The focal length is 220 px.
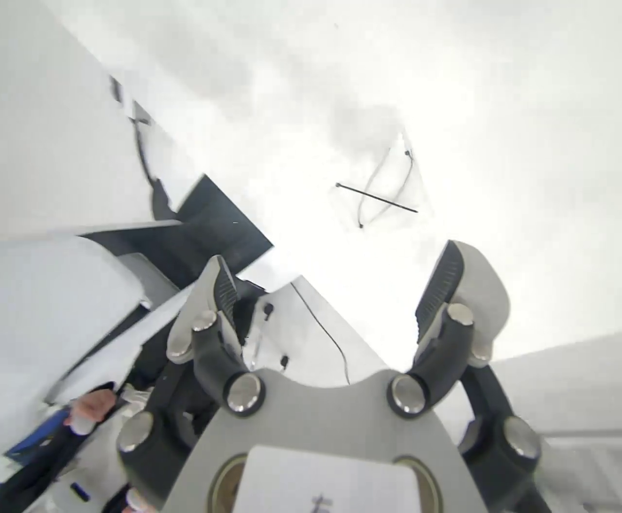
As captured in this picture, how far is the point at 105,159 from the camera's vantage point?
1235mm

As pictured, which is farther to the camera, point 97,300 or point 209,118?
point 97,300

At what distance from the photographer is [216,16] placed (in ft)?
0.722

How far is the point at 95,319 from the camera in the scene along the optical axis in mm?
293

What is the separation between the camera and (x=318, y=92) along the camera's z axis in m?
0.225

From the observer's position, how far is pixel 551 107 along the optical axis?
18.2cm

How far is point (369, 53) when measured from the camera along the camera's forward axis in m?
0.200

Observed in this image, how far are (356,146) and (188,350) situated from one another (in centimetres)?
22.8

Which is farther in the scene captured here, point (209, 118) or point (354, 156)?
point (209, 118)

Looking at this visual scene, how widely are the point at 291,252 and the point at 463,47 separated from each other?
0.284 meters

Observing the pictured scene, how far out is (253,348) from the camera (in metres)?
1.649

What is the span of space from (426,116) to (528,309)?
10.16 inches

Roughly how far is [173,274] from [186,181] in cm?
31.7

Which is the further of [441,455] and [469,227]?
[469,227]

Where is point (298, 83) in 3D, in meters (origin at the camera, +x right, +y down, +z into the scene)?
(-0.032, -0.164, 0.226)

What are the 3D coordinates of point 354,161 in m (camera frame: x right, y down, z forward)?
(0.029, -0.089, 0.244)

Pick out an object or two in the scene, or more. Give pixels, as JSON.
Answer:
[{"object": "thin black cable", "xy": [329, 335]}, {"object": "zip ties", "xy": [378, 197]}]

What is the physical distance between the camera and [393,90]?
0.207 metres
